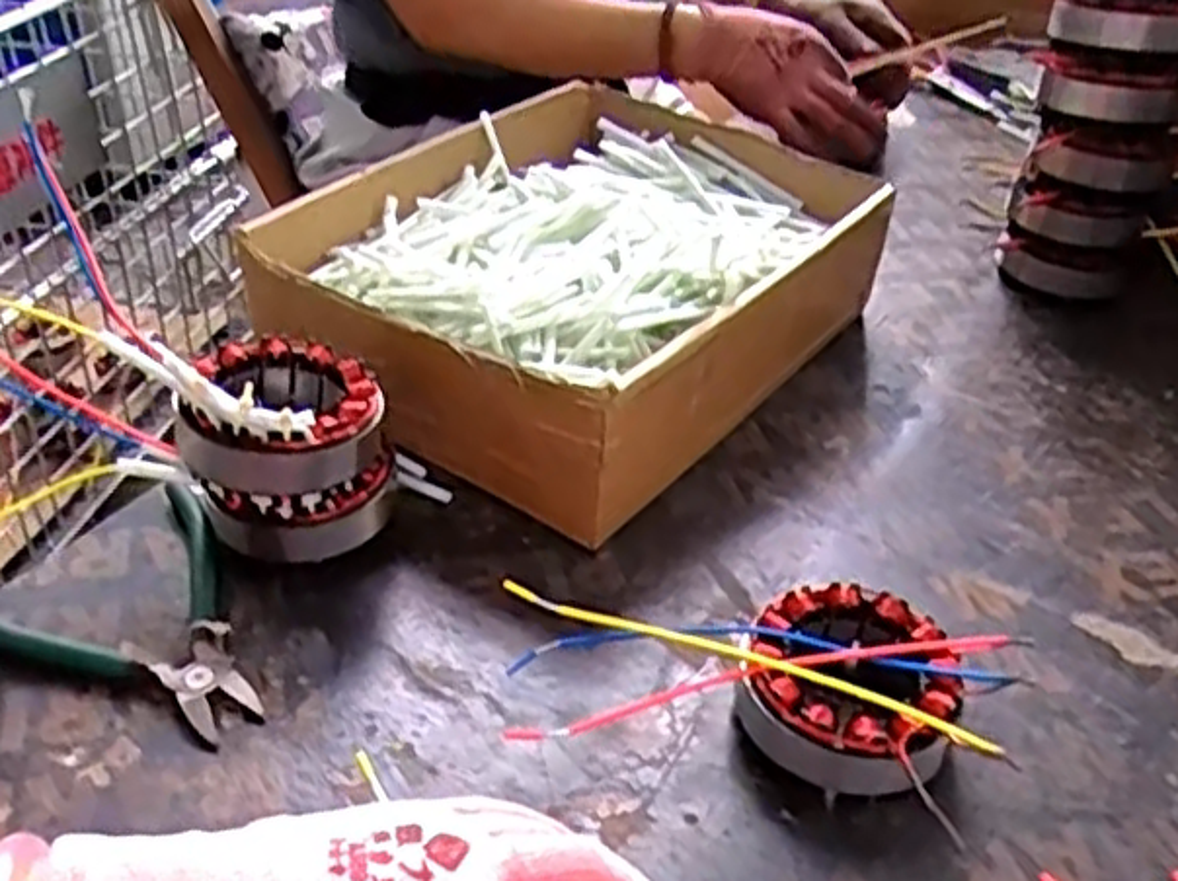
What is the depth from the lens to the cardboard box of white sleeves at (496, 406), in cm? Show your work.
Edge pixels: (249, 221), (694, 464)
True span across the line of sight ≈ 29.8 cm
Apparent span = √((694 - 249)² + (464 - 221)²) = 507 px
Focal length ≈ 1140 px
Distance = focal length · true span / apparent span = 1140 · 29.8 / 507 = 67.0 cm
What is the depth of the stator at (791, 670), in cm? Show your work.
Edge pixels: (502, 736), (1007, 756)
True span across the line of sight ≈ 20.4 cm
Apparent span = √((1007 - 502)² + (756 - 736)²) = 505 px
Distance = focal length · true span / apparent span = 1140 · 20.4 / 505 = 46.1 cm
